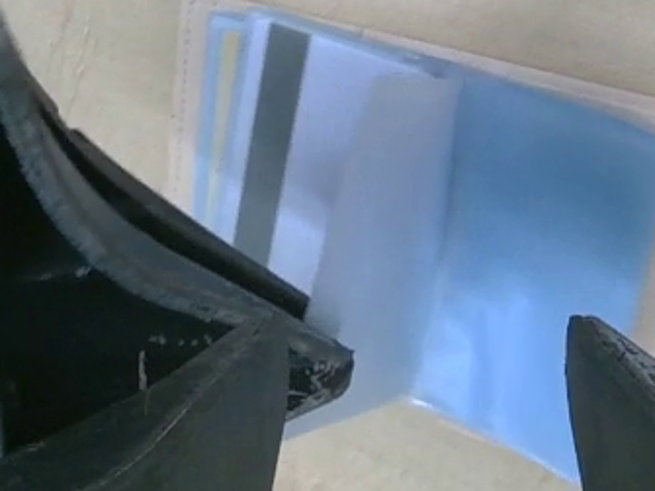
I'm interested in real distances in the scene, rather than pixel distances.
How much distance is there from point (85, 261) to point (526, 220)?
12.1 cm

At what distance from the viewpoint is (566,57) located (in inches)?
7.87

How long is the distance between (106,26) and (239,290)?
0.141m

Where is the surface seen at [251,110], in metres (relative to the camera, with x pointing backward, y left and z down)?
(-0.252, 0.022, -0.040)

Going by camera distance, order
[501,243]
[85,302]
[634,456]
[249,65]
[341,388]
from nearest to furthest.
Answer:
[634,456] → [85,302] → [341,388] → [501,243] → [249,65]

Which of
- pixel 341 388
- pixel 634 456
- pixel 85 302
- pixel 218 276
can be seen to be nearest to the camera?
pixel 634 456

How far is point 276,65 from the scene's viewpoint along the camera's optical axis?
0.796 ft

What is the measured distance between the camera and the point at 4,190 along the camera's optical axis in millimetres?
119

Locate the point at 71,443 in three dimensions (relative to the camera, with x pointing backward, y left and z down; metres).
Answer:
(-0.090, 0.025, 0.020)

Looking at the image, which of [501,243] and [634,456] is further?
[501,243]

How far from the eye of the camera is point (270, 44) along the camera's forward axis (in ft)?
0.795

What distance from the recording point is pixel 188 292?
0.151m

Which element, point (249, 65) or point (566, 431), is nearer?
point (566, 431)

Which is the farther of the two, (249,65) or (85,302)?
(249,65)

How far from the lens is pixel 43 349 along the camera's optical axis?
5.60 inches

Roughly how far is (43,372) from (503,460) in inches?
5.63

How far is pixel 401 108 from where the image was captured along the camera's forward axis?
0.218m

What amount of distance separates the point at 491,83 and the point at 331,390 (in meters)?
0.086

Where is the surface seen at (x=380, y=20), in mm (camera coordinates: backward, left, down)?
(-224, -14, -60)

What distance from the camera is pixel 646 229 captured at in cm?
20.1

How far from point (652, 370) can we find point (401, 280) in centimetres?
11.8

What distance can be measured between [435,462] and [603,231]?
3.60 inches

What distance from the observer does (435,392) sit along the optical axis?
24.4 centimetres
